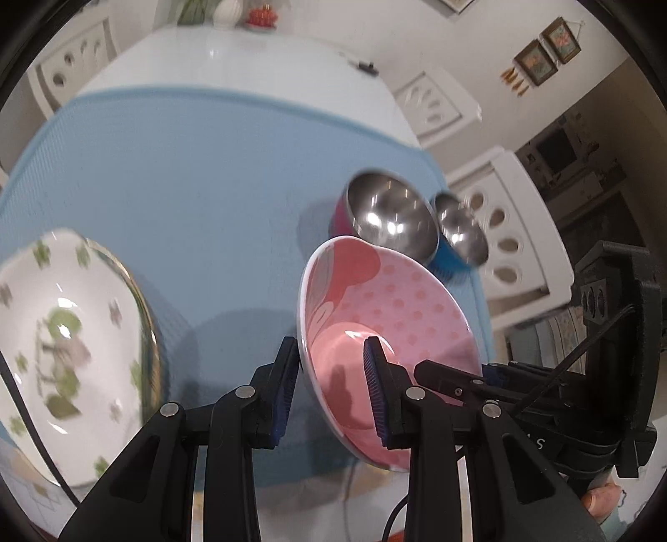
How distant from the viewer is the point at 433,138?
59.7 centimetres

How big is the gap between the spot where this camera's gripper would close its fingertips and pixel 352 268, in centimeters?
4.8

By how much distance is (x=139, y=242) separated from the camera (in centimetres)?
18.6

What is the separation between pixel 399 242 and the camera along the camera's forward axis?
0.898 ft

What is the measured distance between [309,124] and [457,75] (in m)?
0.94

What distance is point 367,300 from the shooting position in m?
0.17

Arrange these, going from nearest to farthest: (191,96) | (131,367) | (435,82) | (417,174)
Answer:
1. (131,367)
2. (191,96)
3. (417,174)
4. (435,82)

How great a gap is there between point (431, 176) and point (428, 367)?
15.91 inches

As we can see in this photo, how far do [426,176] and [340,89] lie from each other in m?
0.30

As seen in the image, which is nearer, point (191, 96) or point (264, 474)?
point (264, 474)

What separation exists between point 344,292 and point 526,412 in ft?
0.42

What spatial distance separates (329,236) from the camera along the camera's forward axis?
281mm

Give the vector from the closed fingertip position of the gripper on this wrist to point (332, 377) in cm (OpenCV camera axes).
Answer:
(0.1, 2.7, 2.0)

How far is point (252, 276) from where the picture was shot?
0.742ft

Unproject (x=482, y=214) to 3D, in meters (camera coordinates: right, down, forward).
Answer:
(0.322, -0.134, 0.462)

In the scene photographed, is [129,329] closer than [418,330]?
Yes

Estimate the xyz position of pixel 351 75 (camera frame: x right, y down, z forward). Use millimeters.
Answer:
(59, -579, 557)

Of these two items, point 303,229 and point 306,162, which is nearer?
point 303,229

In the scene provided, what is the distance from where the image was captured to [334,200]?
0.996ft

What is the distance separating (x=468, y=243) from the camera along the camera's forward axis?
1.087 feet

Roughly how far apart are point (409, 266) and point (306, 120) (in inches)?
12.39

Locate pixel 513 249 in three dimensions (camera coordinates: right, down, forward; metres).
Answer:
(0.363, -0.058, 0.411)

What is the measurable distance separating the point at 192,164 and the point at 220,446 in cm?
28.3

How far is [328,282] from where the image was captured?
0.480ft

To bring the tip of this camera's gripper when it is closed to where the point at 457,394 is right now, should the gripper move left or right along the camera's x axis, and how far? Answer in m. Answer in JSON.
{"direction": "right", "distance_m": 0.069}

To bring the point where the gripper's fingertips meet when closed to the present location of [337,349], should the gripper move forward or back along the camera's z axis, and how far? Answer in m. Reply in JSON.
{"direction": "forward", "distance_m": 0.034}

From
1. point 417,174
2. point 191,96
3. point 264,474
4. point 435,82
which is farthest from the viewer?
point 435,82
